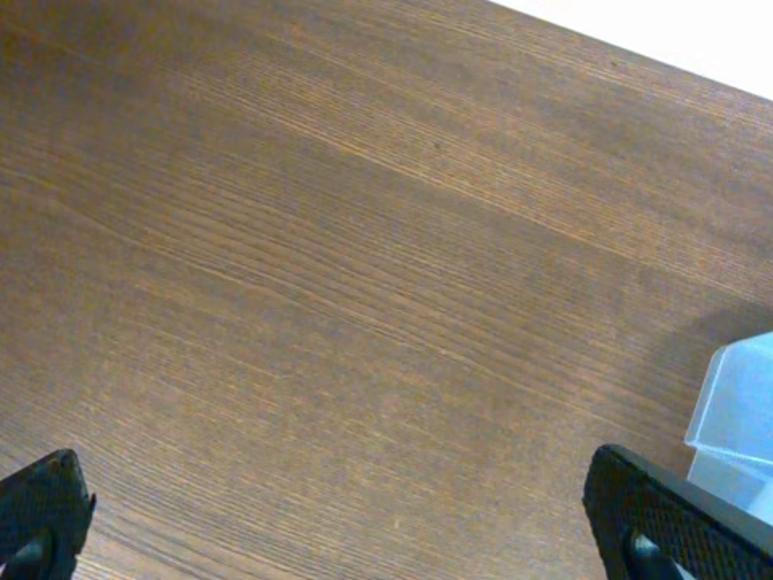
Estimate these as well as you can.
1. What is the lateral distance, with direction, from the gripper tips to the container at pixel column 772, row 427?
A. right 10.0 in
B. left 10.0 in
A
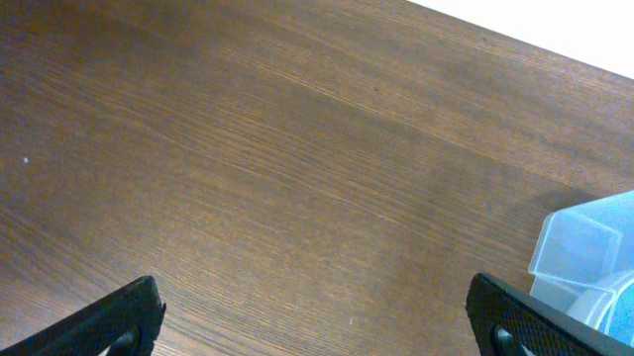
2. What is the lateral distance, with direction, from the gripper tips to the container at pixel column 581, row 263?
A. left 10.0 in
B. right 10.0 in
B
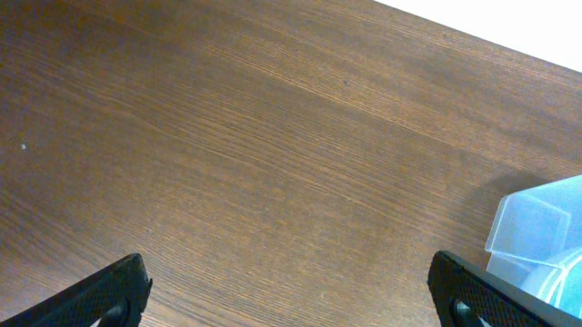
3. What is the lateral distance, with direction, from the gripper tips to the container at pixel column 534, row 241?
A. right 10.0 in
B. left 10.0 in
A
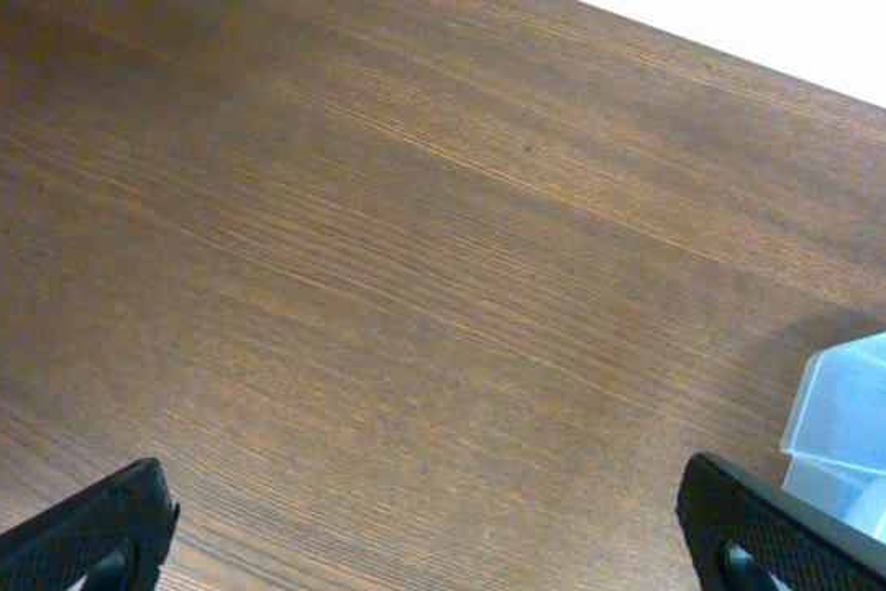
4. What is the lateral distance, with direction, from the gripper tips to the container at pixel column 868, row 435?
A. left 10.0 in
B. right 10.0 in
B
